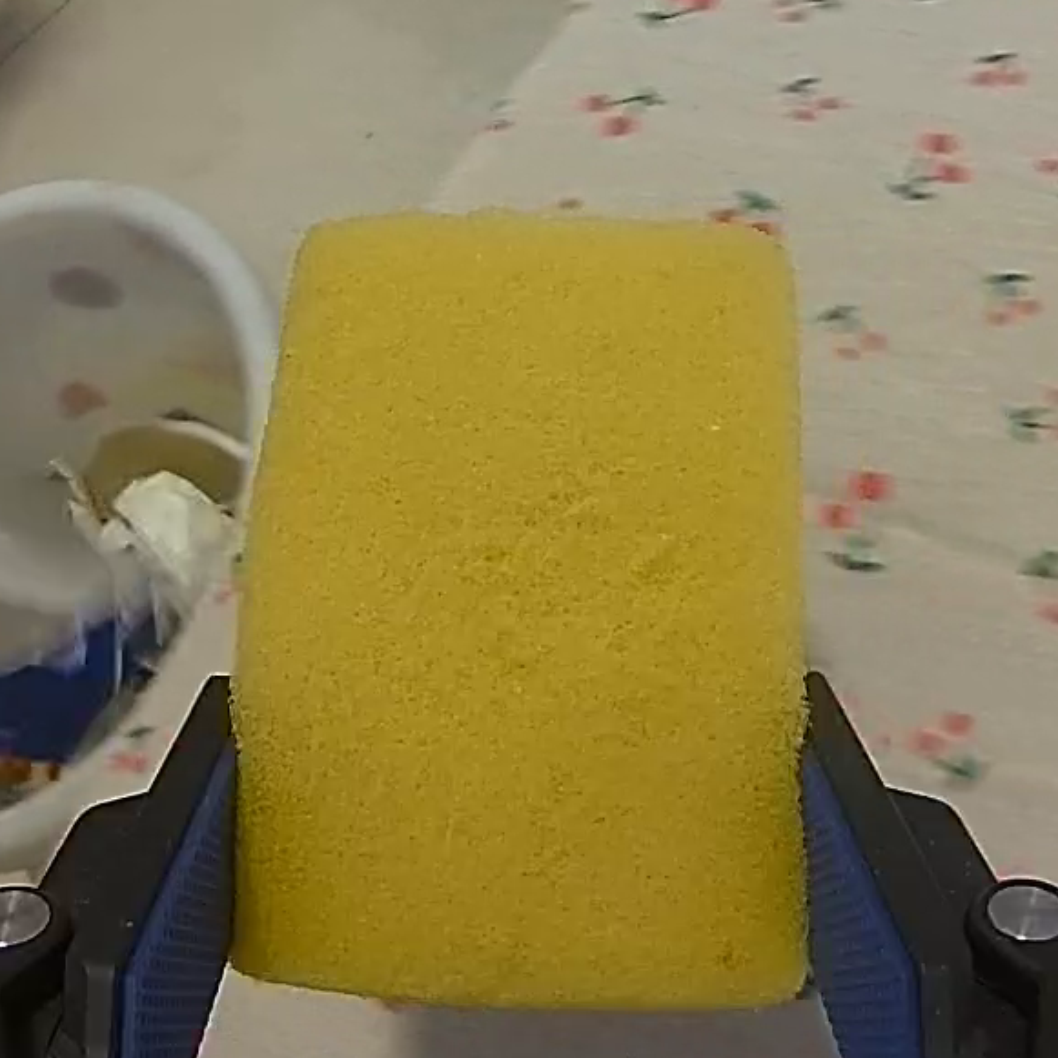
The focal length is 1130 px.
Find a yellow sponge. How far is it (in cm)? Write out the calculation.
Pixel: (527, 503)
Opposite edges: (243, 610), (800, 610)
Span in pixels = 800 − 243 = 557 px
Actual span ≈ 5.6 cm
Depth = focal length × actual span ÷ span in pixels = 1130 × 5.6 ÷ 557 = 11.4 cm
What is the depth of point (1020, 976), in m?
0.07
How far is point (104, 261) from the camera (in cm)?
31.1
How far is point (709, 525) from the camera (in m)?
0.11
